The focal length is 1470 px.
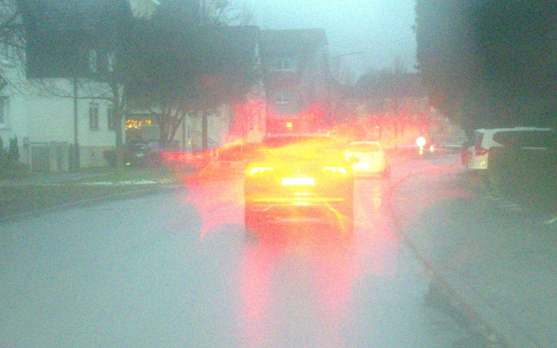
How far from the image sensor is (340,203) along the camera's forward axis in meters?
23.1

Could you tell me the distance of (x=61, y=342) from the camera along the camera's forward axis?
36.2ft

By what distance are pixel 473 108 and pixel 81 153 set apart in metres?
31.1

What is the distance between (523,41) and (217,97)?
111 feet

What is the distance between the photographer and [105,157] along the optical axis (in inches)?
2888

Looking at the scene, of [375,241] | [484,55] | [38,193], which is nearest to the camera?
[375,241]

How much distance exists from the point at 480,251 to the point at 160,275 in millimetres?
5317

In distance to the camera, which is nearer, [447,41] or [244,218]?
[244,218]

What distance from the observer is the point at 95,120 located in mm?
71959

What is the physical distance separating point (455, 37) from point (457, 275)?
25.4 metres

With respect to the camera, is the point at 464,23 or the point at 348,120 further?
the point at 464,23

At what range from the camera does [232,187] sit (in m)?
23.1

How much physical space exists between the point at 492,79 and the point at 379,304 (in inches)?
1073

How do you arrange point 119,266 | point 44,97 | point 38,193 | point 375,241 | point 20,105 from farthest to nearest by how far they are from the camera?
point 44,97
point 20,105
point 38,193
point 375,241
point 119,266

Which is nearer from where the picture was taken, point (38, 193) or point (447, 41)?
point (38, 193)

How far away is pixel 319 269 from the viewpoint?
23075 millimetres

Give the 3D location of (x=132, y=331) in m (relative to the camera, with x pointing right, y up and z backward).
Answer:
(-1.16, -1.25, -11.77)

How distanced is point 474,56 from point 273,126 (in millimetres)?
18582

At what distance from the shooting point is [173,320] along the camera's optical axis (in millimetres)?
12768

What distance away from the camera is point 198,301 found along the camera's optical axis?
1408 cm

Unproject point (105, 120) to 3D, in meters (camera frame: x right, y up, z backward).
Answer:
(-8.83, 2.69, -74.78)

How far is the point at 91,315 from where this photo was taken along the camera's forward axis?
42.4 ft

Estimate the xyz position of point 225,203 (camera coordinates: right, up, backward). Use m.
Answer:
(-0.84, -0.47, -23.14)
